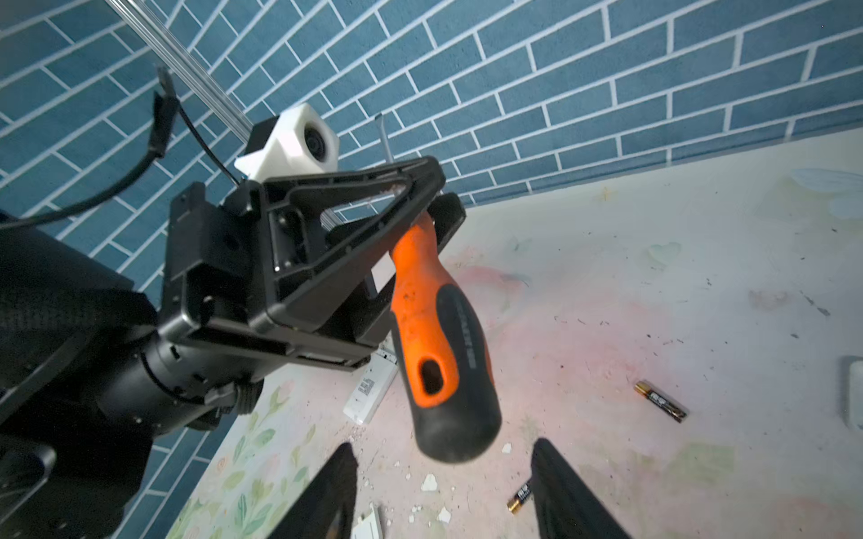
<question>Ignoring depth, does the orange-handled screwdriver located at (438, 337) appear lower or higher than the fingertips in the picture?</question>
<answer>Higher.</answer>
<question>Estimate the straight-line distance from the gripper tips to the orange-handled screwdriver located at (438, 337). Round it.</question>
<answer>Roughly 0.04 meters.</answer>
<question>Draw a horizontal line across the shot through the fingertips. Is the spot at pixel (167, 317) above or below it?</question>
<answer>Above.</answer>
